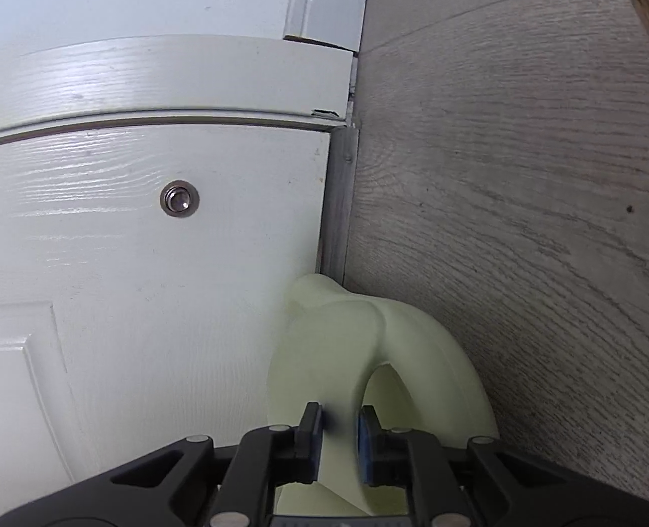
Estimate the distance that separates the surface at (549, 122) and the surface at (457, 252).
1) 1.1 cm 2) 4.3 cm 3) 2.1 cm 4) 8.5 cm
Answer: 4) 8.5 cm
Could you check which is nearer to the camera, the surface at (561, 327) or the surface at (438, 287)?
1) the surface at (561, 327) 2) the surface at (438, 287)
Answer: 1) the surface at (561, 327)
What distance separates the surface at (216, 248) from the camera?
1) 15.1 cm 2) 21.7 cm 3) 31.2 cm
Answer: 3) 31.2 cm
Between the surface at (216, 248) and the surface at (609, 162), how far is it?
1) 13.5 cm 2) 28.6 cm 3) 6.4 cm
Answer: 2) 28.6 cm
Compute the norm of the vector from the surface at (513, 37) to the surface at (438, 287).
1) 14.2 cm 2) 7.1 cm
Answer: 1) 14.2 cm
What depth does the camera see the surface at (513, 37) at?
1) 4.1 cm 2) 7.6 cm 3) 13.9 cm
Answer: 3) 13.9 cm
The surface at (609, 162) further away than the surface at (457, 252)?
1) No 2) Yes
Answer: 1) No
